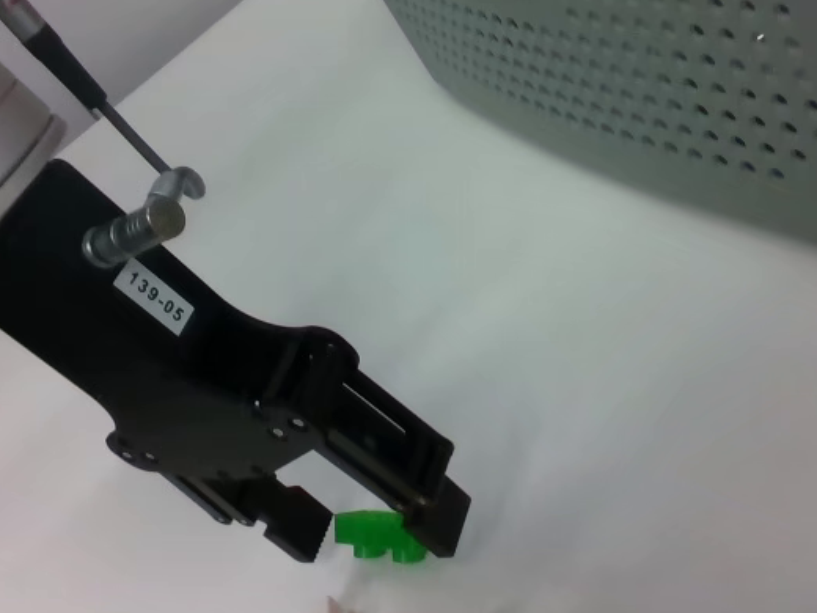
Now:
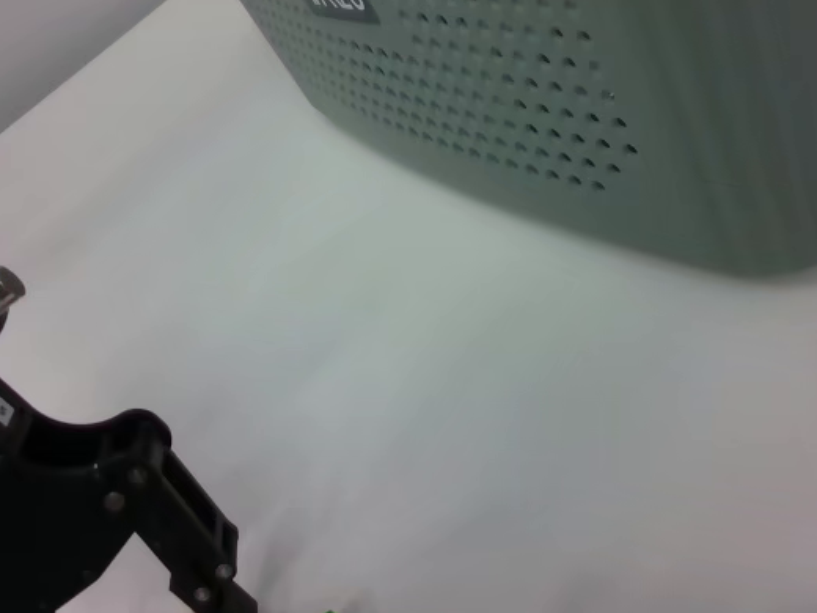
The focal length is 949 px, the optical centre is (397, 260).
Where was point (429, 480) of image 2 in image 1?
[582, 488]
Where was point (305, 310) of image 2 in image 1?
[435, 298]
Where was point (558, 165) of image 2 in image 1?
[728, 150]
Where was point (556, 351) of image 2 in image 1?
[722, 353]
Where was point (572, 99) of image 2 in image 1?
[757, 79]
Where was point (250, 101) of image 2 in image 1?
[368, 76]
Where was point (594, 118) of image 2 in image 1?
[781, 100]
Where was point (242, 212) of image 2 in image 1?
[364, 193]
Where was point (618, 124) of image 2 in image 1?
[811, 107]
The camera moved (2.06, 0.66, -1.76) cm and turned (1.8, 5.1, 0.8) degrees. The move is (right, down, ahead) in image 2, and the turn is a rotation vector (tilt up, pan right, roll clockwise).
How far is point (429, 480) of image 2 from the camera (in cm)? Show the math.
In image 1: (582, 488)
Lens distortion: small
With the camera's turn undone = (582, 488) rotated by (-1.8, -5.1, -0.8) degrees = (500, 514)
Shift in x = 500 - 429 = 71 px
Pixels from centre = 500 - 397 = 103 px
Depth = (focal length · move right - pixels from centre · move ahead) / shift = (949 · 2.06 - 103 · (-1.76)) / 71 = (1954.94 - (-181.28)) / 71 = 2136.22 / 71 = 30.1 cm
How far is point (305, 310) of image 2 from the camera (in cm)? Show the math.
In image 1: (435, 298)
Lens distortion: small
With the camera's turn undone = (435, 298) rotated by (-1.8, -5.1, -0.8) degrees = (351, 328)
Shift in x = 351 - 305 = 46 px
Pixels from centre = 351 - 397 = -46 px
Depth = (focal length · move right - pixels from centre · move ahead) / shift = (949 · 2.06 - (-46) · (-1.76)) / 46 = (1954.94 - 80.96) / 46 = 1873.98 / 46 = 40.7 cm
